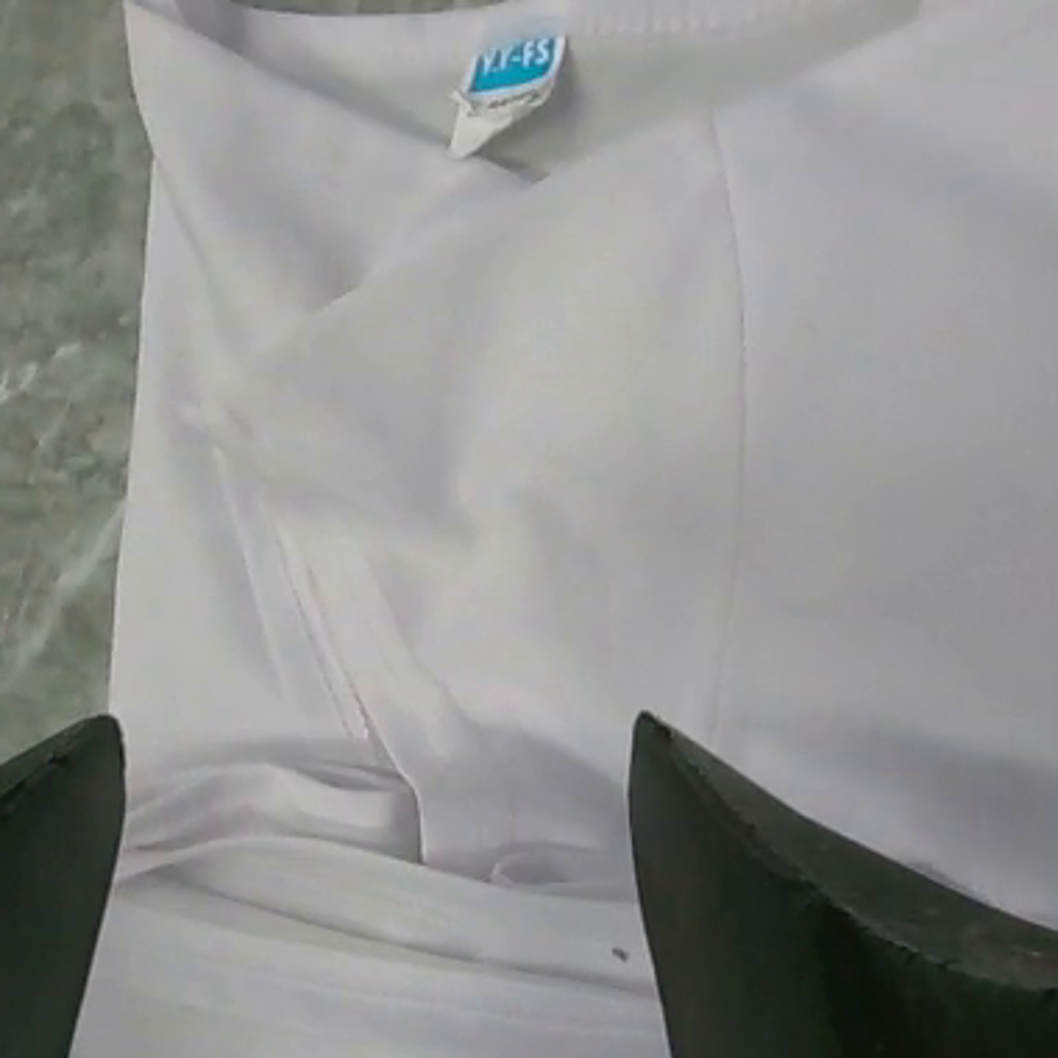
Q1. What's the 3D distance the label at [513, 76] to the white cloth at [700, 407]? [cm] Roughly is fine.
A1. 9 centimetres

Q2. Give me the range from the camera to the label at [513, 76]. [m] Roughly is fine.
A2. 0.24 metres

